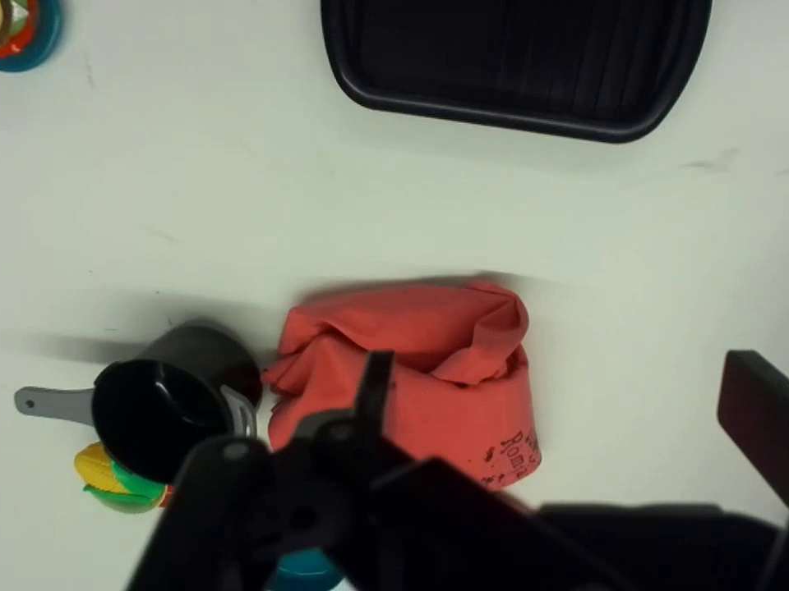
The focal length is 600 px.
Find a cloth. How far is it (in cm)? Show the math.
Pixel: (459, 418)
Edges: (279, 402), (529, 381)
Size in the image = √((529 − 279)² + (402 − 381)²) = 251 px
True size ≈ 21.2 cm
Depth = focal length × true size ÷ size in the image = 600 × 21.2 ÷ 251 = 50.7 cm
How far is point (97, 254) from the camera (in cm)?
51.5
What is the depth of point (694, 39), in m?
0.406
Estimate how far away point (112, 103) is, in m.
0.469
